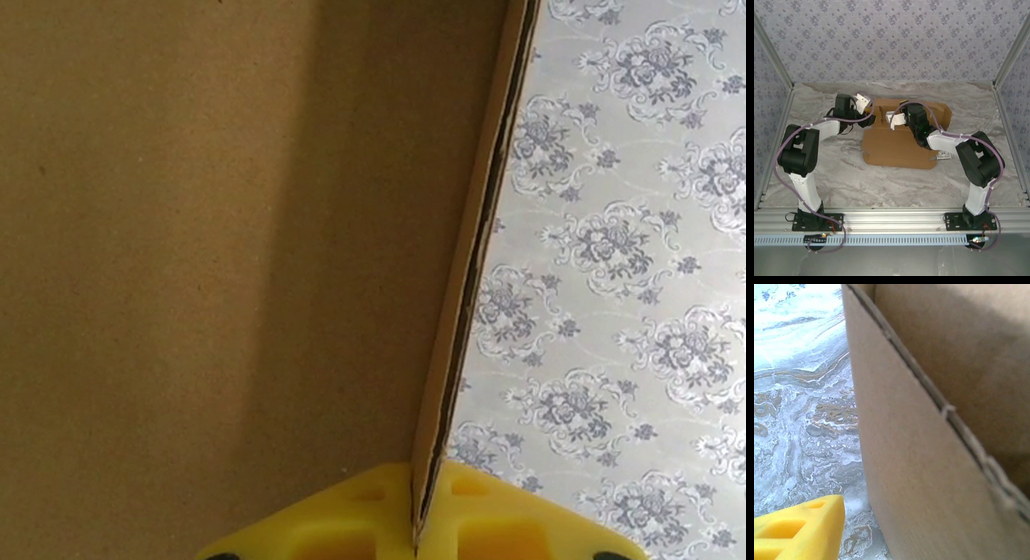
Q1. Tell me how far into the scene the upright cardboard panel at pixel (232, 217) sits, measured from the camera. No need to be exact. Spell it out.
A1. twelve centimetres

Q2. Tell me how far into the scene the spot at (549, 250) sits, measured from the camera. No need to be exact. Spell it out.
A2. thirty-eight centimetres

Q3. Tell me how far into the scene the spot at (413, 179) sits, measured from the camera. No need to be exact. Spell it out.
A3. eleven centimetres

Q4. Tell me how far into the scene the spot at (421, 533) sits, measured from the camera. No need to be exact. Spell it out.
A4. seven centimetres

